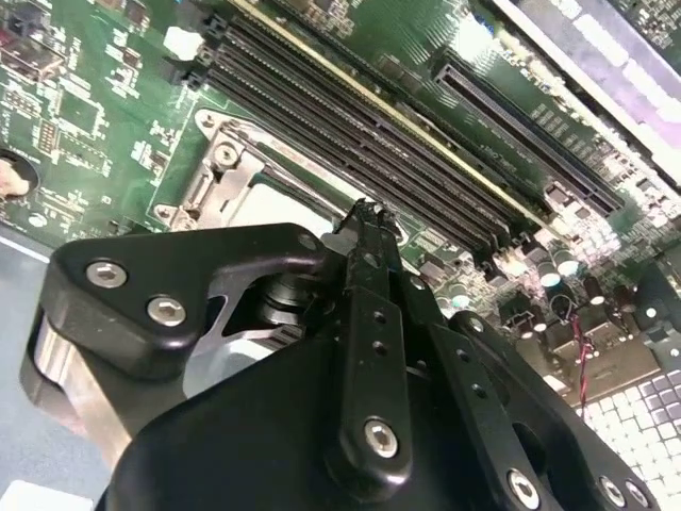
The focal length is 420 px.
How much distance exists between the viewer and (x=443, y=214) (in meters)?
0.180

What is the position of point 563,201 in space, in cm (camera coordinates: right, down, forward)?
(9.1, -2.1, 16.9)

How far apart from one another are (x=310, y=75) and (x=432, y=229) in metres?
0.084

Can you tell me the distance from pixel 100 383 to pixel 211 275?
0.027 m

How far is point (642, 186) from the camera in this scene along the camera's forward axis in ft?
0.528

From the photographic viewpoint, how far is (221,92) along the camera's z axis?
151mm

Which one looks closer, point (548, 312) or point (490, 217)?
point (490, 217)

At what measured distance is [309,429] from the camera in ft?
0.218

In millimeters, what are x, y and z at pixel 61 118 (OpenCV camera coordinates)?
(-113, -55, 170)

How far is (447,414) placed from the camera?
0.079 m

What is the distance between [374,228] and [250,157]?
6.0cm

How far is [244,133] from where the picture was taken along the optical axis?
0.163 metres

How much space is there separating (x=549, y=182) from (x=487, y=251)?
0.037 meters

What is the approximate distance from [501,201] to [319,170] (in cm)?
7.5

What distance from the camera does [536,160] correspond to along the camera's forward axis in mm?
152

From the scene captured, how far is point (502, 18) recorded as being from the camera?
0.075 m

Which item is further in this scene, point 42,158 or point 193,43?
point 42,158

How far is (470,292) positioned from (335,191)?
0.087 meters

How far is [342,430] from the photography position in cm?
6.1

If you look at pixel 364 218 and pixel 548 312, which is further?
pixel 548 312

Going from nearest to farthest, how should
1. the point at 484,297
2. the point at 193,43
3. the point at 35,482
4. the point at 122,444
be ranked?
1. the point at 122,444
2. the point at 193,43
3. the point at 35,482
4. the point at 484,297

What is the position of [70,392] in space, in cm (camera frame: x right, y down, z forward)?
(-4.6, 2.4, 7.2)

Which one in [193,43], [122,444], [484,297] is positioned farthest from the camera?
[484,297]
